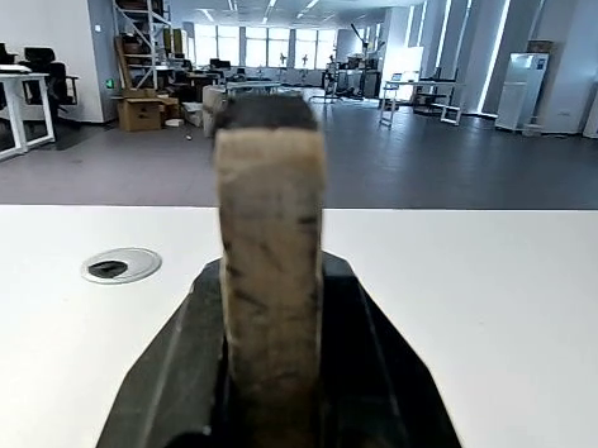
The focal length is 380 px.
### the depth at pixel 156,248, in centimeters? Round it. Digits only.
28

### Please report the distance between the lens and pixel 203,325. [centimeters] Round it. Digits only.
6

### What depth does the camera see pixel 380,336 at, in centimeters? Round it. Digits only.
6

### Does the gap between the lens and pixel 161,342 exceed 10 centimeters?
no

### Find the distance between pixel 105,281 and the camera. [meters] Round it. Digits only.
0.24

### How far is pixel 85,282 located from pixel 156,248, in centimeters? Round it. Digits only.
6

